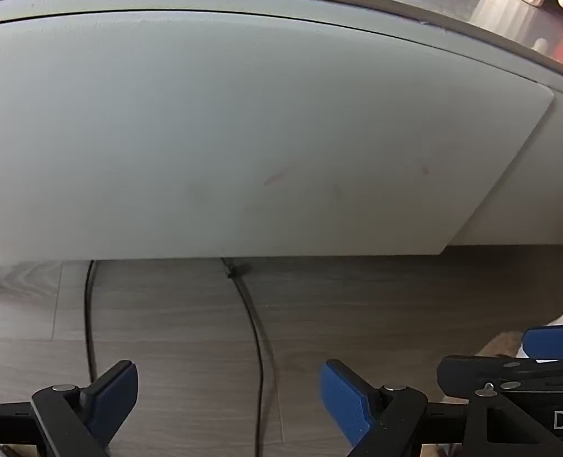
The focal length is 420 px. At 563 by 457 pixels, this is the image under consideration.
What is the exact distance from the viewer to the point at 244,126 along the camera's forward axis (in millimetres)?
246

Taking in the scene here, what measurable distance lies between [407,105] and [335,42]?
0.235 ft

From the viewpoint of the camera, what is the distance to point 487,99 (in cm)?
25.7

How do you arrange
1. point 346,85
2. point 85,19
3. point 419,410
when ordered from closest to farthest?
point 419,410 < point 85,19 < point 346,85

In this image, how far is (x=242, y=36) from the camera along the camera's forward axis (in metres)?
0.196

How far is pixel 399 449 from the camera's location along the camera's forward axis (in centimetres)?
7.0

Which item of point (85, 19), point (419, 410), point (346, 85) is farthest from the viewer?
point (346, 85)

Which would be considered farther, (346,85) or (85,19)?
(346,85)

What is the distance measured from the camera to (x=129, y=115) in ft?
0.725

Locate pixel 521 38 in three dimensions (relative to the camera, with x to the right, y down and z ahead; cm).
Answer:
(17.6, -14.0, 24.0)

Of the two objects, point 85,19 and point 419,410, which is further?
point 85,19

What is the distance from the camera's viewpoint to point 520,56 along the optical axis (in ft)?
0.770

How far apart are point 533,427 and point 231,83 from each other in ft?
0.681

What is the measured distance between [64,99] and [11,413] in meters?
0.181

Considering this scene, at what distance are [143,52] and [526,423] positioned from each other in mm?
216

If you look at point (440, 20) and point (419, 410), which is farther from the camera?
point (440, 20)

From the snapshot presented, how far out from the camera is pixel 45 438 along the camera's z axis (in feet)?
0.214

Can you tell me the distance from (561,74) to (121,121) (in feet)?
1.034

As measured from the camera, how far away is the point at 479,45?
22.4cm

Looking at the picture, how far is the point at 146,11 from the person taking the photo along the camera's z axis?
17.7cm

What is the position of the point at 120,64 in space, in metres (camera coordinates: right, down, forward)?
(-0.080, -0.087, 0.192)

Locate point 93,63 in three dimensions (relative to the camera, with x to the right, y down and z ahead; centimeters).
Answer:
(-9.4, -8.7, 18.6)

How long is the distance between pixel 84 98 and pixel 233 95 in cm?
8.3
